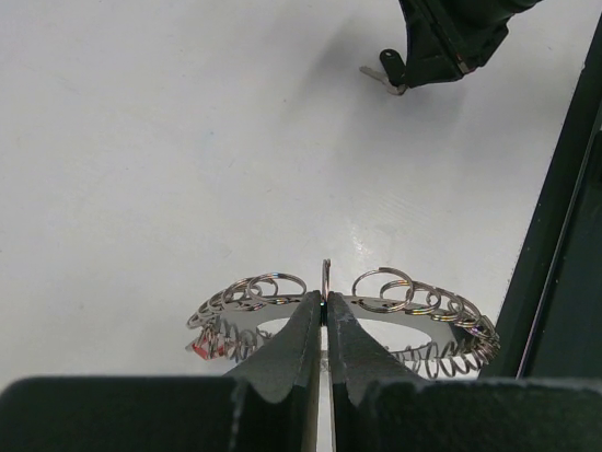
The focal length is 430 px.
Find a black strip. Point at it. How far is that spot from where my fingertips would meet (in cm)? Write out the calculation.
Where the fingertips would meet: pixel (323, 301), depth ≈ 14.9 cm
Black strip: pixel (514, 326), depth ≈ 36.1 cm
Forward = object depth - fingertip depth = 36.1 - 14.9 = 21.2 cm
Right of the fingertips ≈ 15.9 cm
Down from the fingertips ≈ 4.6 cm
Distance = √(forward² + right² + down²) = √(21.2² + 15.9² + 4.6²) = 26.9 cm
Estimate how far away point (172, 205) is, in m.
0.363
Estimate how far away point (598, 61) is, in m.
0.472
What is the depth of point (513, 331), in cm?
35.9
